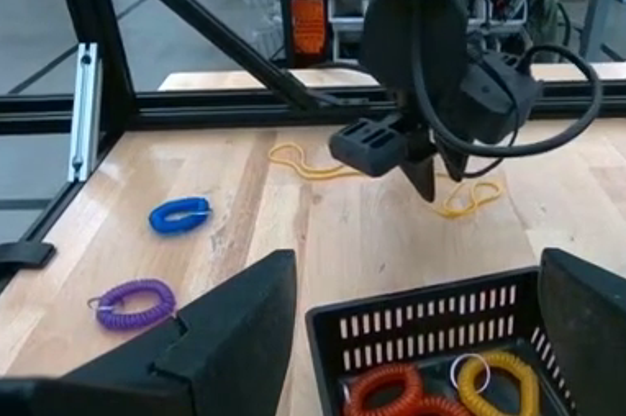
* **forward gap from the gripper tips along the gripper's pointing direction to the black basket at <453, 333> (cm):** 18.7
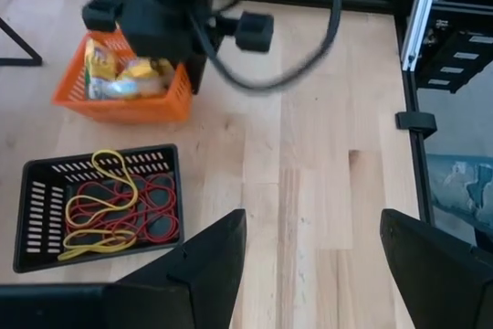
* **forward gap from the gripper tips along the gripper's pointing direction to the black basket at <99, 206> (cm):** 21.1
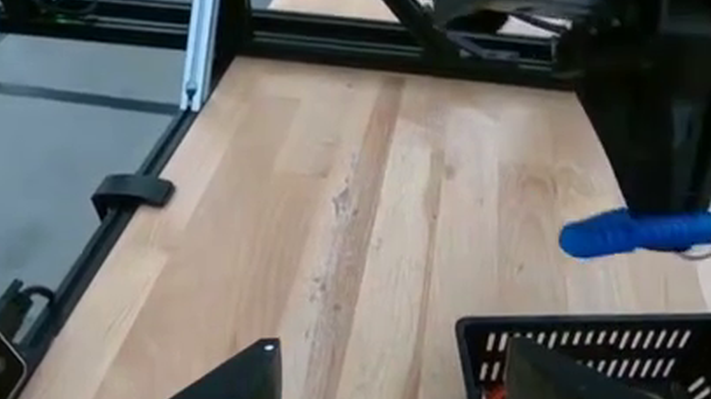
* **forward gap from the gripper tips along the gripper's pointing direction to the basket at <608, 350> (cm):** 18.5
